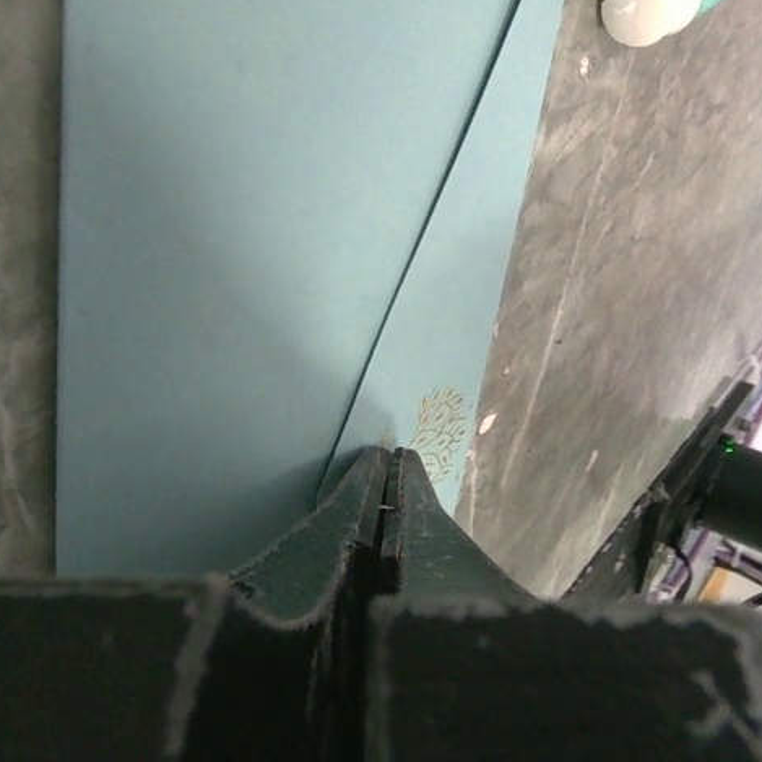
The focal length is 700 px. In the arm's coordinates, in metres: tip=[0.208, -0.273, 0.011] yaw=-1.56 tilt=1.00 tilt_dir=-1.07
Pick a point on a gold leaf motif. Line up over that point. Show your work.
Gold leaf motif: pixel (437, 437)
Going straight down, the gripper lands at: (371, 450)
Gap right in the image ≈ 0.023 m
Gap up in the image ≈ -0.008 m
Image right, in the arm's axes = (cos(yaw), sin(yaw)) = (cos(-1.56), sin(-1.56)) = (0.011, -1.000)
Image up, in the arm's axes = (-sin(yaw), cos(yaw)) = (1.000, 0.011)
Move = gap right × image right + gap up × image up = 0.023 × (0.011, -1.000) + (-0.008) × (1.000, 0.011) = (-0.008, -0.023) m
New position = tip + move = (0.208, -0.273) + (-0.008, -0.023) = (0.200, -0.296) m
Distance to move = √((-0.008)² + (-0.023)²) = 0.024 m
Lined up to begin with (within 0.02 m)? 0.024 ≥ 0.02, so no
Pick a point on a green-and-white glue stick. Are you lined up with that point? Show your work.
Green-and-white glue stick: pixel (647, 21)
Going straight down, the gripper lands at: (371, 450)
Gap right in the image ≈ 0.085 m
Gap up in the image ≈ 0.083 m
Image right, in the arm's axes = (cos(yaw), sin(yaw)) = (cos(-1.56), sin(-1.56)) = (0.011, -1.000)
Image up, in the arm's axes = (-sin(yaw), cos(yaw)) = (1.000, 0.011)
Move = gap right × image right + gap up × image up = 0.085 × (0.011, -1.000) + 0.083 × (1.000, 0.011) = (0.084, -0.084) m
New position = tip + move = (0.208, -0.273) + (0.084, -0.084) = (0.292, -0.357) m
Distance to move = √(0.084² + (-0.084)²) = 0.119 m
Lined up (within 0.02 m)? 0.119 ≥ 0.02, so no
